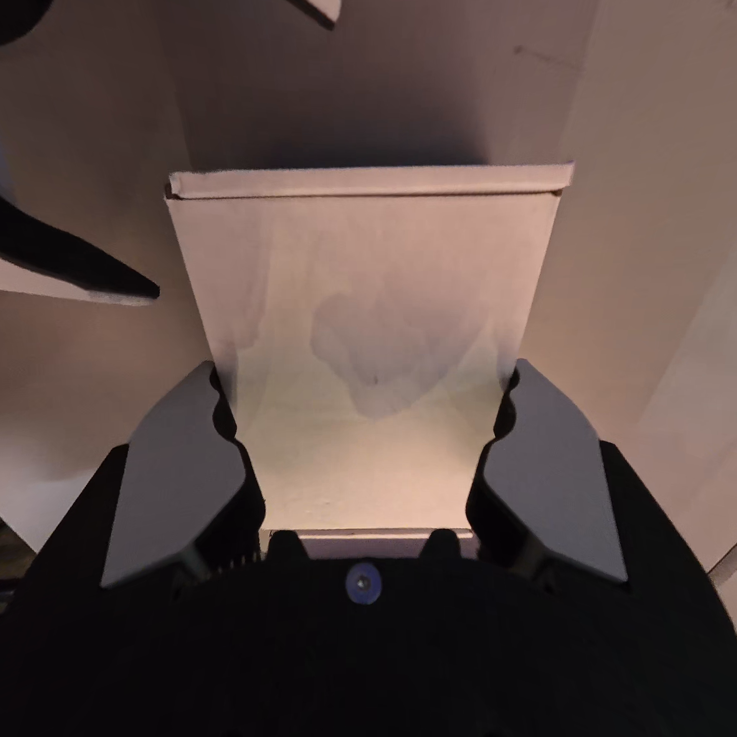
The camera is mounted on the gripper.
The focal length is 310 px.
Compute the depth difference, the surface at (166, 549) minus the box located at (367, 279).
-3.4 centimeters.

